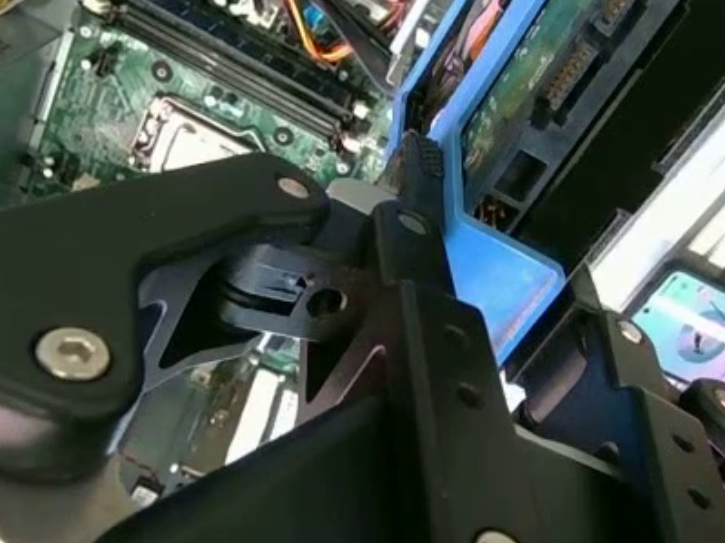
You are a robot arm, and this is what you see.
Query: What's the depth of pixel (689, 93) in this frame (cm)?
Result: 11.7
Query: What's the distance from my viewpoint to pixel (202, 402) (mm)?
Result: 466
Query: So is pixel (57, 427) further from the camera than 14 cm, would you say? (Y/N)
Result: N.
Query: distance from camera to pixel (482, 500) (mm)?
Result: 68
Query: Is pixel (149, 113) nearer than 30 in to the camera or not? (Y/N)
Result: Y.
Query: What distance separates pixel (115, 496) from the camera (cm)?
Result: 7.0
